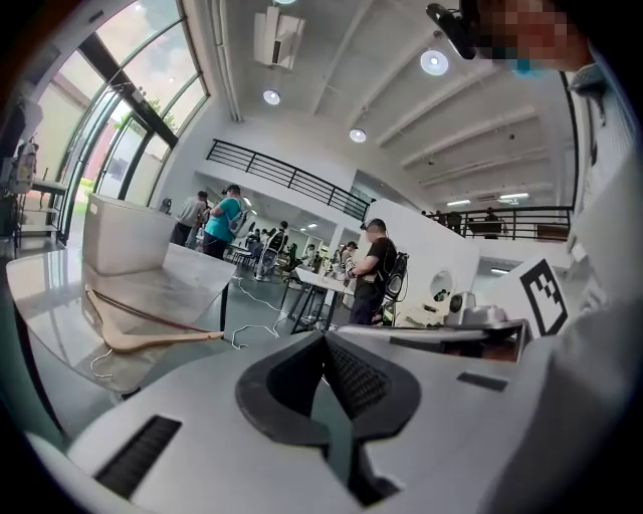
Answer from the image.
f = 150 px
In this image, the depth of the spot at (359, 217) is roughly 5.841 m.
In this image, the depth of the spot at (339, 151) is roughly 5.163 m.
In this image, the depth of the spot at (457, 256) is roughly 2.184 m.
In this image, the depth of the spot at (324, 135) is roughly 4.873 m.
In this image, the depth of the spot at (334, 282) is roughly 1.972 m.
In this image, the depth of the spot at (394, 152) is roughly 5.493 m.
